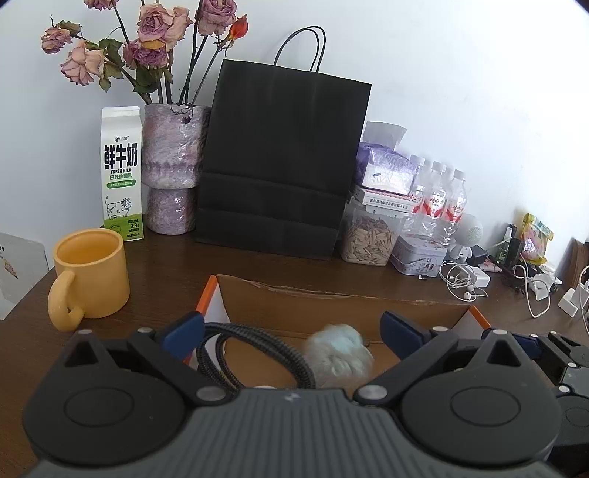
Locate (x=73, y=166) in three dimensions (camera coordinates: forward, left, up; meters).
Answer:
(0.502, 0.546, 0.183)

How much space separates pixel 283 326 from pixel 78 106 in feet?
2.176

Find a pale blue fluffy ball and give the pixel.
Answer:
[337, 355]

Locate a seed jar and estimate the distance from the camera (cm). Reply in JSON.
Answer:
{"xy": [371, 239], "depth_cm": 50.0}

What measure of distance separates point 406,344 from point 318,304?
18.9 centimetres

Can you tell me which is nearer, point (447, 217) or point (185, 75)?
point (185, 75)

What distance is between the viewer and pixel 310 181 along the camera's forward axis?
0.456m

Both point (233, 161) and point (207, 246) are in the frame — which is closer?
point (233, 161)

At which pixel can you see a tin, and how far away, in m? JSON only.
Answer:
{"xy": [419, 257], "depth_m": 0.504}

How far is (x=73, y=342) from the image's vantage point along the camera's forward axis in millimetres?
67

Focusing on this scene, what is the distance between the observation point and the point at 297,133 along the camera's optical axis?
429 mm

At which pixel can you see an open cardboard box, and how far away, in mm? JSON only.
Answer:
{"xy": [332, 305], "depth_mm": 293}

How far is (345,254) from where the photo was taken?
51.8 centimetres

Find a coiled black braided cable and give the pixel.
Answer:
(254, 353)

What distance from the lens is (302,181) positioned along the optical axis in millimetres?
457

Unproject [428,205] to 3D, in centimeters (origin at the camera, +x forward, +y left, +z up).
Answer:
(55.5, -29.4, 7.6)

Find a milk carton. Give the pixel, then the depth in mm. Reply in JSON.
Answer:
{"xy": [121, 172], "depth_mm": 376}

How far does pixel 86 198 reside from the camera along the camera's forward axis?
53.7 centimetres

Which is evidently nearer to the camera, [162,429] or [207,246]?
[162,429]

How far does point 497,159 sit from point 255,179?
2.028 ft

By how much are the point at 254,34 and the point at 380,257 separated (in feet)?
1.678

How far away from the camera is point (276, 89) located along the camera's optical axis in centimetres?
40.4

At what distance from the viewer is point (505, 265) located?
62.4 centimetres
